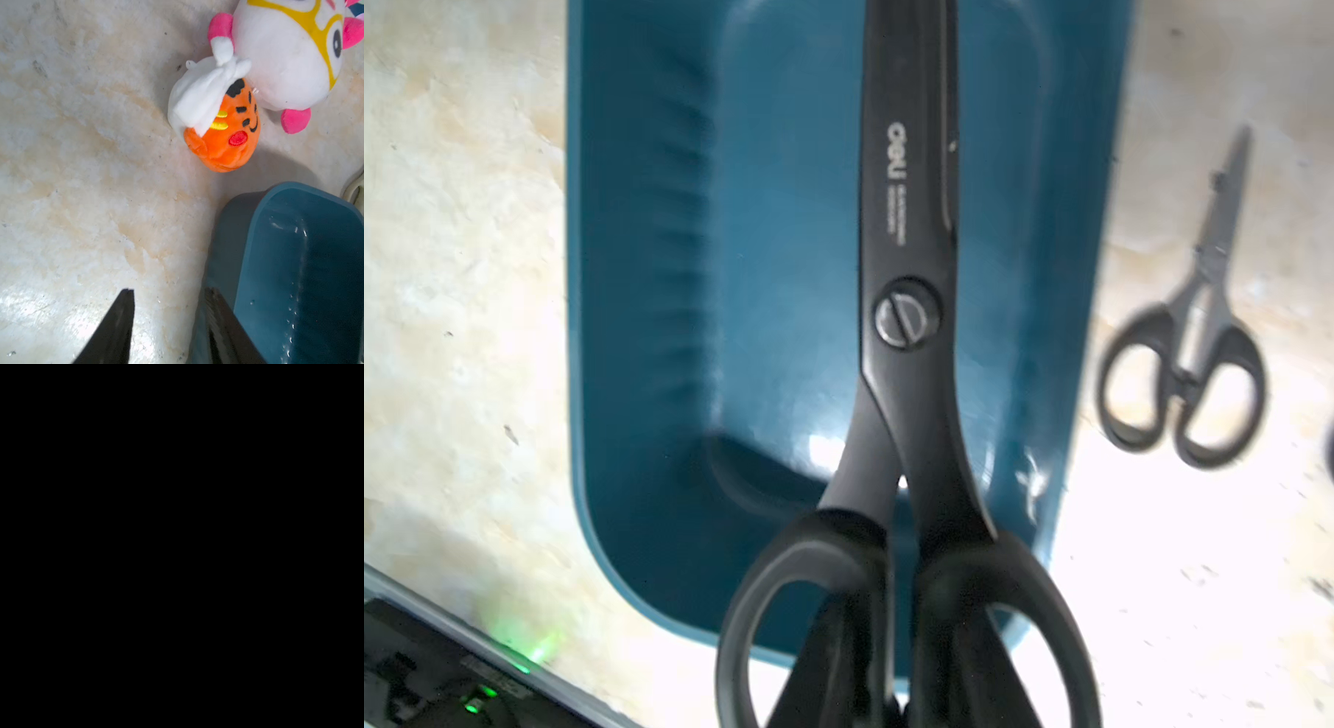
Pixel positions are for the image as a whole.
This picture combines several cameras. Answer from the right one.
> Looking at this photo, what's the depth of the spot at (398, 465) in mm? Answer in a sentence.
It's roughly 296 millimeters from the lens.
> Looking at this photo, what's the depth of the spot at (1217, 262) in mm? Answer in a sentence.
It's roughly 172 millimeters from the lens.
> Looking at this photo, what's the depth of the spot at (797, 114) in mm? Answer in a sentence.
It's roughly 200 millimeters from the lens.
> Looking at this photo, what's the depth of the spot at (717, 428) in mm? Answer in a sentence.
It's roughly 234 millimeters from the lens.
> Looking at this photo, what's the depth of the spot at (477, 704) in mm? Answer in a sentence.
It's roughly 297 millimeters from the lens.
